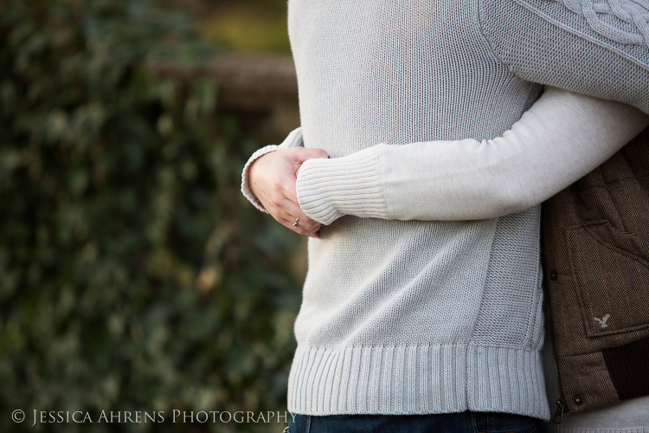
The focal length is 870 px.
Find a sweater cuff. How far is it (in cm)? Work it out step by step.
Location: (341, 187)
Edge pixels: (297, 190), (379, 185)
Apparent size = √((379 − 297)² + (190 − 185)²) = 82 px
Real size ≈ 10.0 cm
Depth = focal length × real size ÷ apparent size = 870 × 10.0 ÷ 82 = 106.1 cm
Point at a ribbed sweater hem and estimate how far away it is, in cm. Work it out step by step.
Location: (418, 381)
Edge pixels: (291, 381), (542, 381)
Apparent size = 542 − 291 = 251 px
Real size ≈ 30.4 cm
Depth = focal length × real size ÷ apparent size = 870 × 30.4 ÷ 251 = 105.4 cm
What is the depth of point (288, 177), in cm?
111.1
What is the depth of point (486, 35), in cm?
99.3
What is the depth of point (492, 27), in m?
0.987
